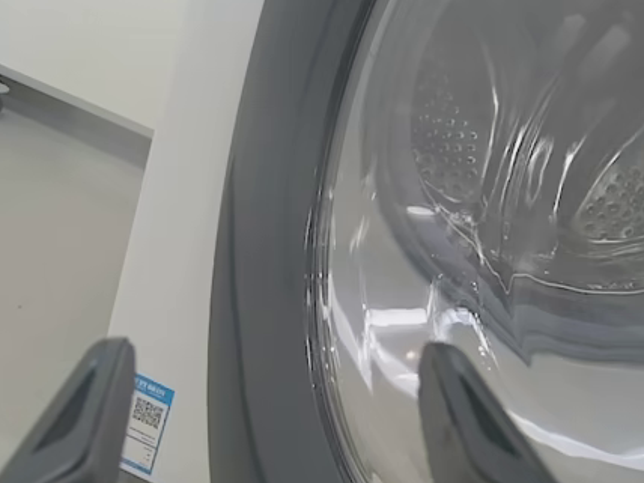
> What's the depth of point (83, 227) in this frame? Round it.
103 centimeters
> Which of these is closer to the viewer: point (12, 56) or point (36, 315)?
point (36, 315)
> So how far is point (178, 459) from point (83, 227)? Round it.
50 centimeters
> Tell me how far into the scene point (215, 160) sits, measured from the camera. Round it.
50 centimeters
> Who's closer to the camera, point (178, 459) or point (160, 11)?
point (178, 459)
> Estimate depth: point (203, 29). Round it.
47 centimeters
